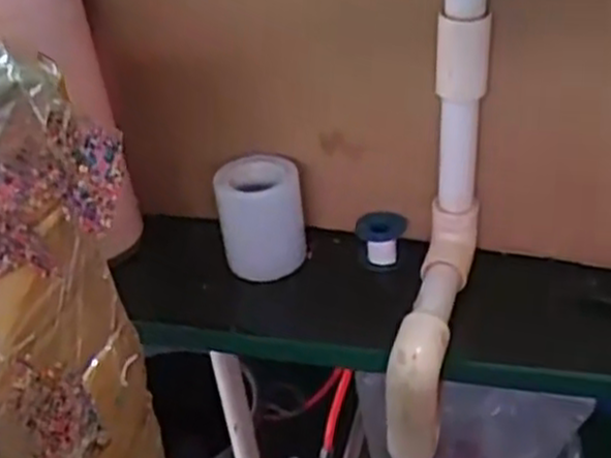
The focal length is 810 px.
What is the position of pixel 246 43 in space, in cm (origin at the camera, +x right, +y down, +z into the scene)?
(-3.4, -10.6, 46.8)

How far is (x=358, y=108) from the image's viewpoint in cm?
46.3

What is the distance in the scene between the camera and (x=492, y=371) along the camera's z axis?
1.399 feet

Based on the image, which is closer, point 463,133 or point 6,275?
point 6,275

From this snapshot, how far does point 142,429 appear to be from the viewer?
370 millimetres

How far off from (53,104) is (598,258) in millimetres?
328

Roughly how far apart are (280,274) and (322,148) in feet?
0.27

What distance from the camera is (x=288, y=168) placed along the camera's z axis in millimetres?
485

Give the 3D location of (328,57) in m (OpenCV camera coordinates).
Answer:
(0.013, -0.095, 0.451)

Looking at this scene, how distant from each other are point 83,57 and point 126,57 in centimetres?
4.6

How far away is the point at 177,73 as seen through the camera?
19.42 inches

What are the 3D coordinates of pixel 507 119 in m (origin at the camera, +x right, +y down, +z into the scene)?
(0.107, -0.058, 0.430)

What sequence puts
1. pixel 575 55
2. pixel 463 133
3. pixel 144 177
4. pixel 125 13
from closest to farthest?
pixel 575 55
pixel 463 133
pixel 125 13
pixel 144 177

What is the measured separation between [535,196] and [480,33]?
0.371ft

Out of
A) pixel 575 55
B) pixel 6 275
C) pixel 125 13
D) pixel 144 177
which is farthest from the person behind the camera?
pixel 144 177

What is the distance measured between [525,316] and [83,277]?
26.0 cm

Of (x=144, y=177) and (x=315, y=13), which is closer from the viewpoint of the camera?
(x=315, y=13)

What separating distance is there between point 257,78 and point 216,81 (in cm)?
2.7

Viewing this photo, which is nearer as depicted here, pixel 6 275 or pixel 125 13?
pixel 6 275

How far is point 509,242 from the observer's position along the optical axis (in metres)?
0.49

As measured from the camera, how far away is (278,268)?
0.50 meters

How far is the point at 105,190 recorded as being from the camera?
0.31m

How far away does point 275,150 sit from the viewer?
0.50 meters
